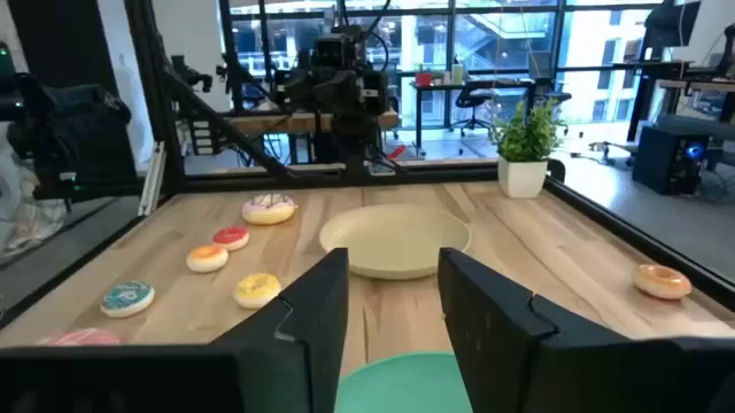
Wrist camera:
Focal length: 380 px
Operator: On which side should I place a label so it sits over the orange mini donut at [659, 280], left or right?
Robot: right
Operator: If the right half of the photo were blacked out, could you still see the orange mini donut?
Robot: no
